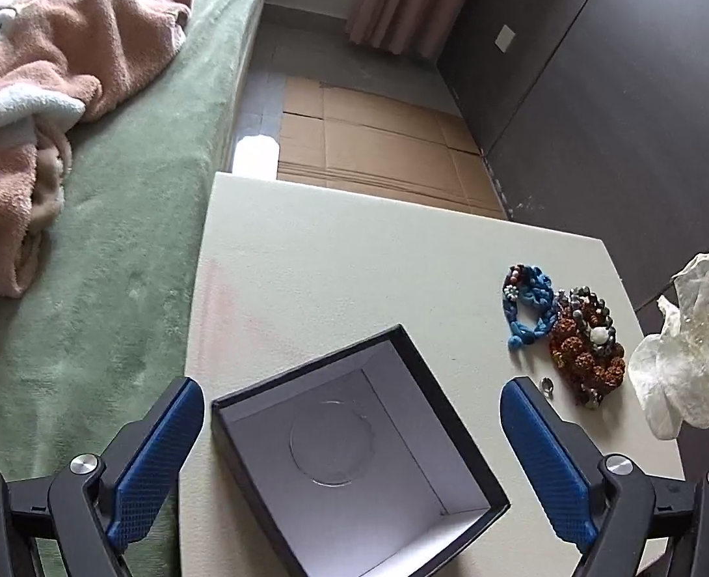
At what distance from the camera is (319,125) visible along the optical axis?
110.5 cm

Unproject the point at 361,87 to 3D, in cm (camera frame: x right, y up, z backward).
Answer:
(2.6, 71.4, -130.1)

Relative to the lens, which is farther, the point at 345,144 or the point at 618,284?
the point at 345,144

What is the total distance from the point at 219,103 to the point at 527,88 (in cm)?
103.8

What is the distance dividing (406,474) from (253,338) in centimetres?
12.3

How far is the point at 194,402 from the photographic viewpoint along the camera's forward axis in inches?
4.04

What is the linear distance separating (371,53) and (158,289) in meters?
1.628

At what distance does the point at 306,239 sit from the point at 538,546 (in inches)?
10.98

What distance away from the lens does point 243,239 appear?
271 mm

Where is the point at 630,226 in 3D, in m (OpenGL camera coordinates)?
(0.596, 0.126, -0.706)

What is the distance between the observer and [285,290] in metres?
0.261

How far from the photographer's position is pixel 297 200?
0.307 meters

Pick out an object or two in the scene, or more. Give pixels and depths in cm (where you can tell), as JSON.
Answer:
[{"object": "green sheet", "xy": [139, 221], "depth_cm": 25.0}, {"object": "small ring", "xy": [547, 387]}, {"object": "white table", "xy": [347, 260], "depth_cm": 29.2}, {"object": "open black box", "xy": [282, 507], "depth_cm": 18.6}, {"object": "blue braided bracelet", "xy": [529, 302]}]

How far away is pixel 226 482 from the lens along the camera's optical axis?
18.6 cm

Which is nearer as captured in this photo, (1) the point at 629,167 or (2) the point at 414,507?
(2) the point at 414,507

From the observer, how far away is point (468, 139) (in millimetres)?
1322

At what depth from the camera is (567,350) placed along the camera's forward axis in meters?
0.289

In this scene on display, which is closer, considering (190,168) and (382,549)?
(382,549)
